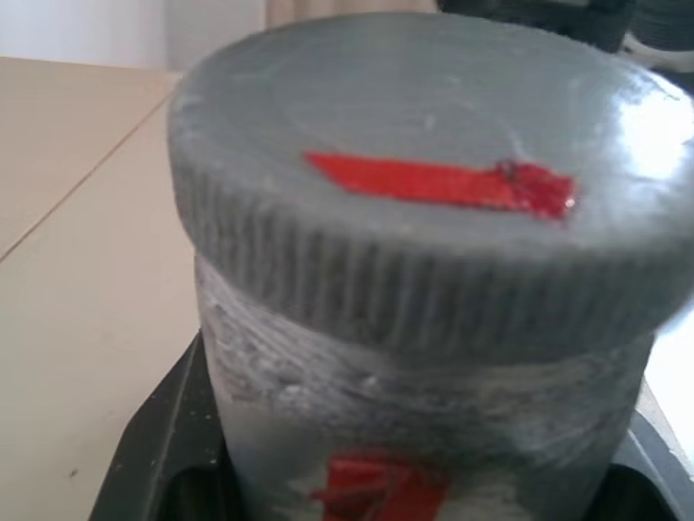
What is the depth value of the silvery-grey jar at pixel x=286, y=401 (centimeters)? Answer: 5.6 centimeters
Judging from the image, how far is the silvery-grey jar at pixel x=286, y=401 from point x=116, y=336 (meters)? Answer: 0.249 meters
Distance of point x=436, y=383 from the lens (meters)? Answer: 0.055 meters
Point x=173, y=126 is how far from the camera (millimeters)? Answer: 57 millimeters
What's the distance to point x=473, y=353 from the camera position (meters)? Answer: 0.053 meters
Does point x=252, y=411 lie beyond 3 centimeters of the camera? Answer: Yes
